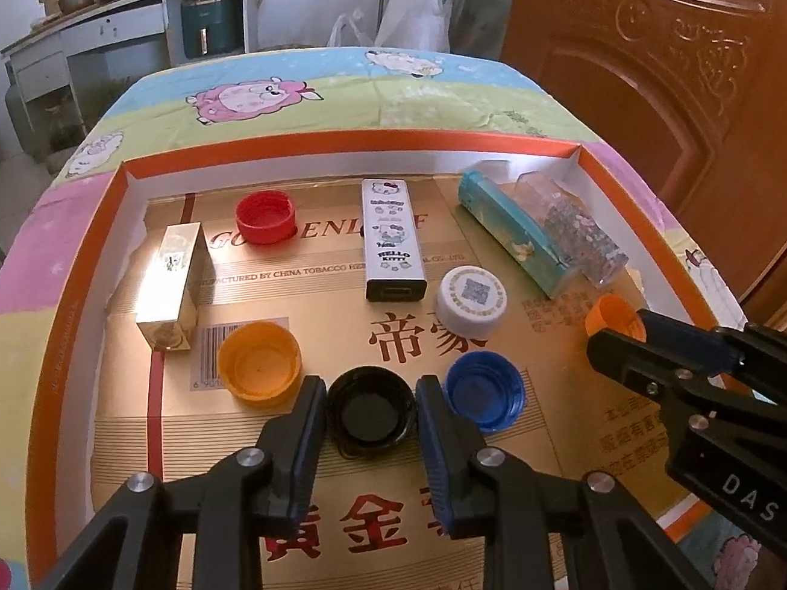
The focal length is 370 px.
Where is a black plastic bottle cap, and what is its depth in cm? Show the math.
Pixel: (372, 412)
Edges: (372, 366), (372, 457)
Size in pixels = 457 - 366 = 91 px
Real size ≈ 3.1 cm
Depth = focal length · real size / size in pixels = 370 · 3.1 / 91 = 12.6 cm
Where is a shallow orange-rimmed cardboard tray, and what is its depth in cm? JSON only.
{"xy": [76, 328], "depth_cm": 11.6}
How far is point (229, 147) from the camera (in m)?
0.182
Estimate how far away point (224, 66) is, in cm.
36.7
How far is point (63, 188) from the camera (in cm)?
20.3
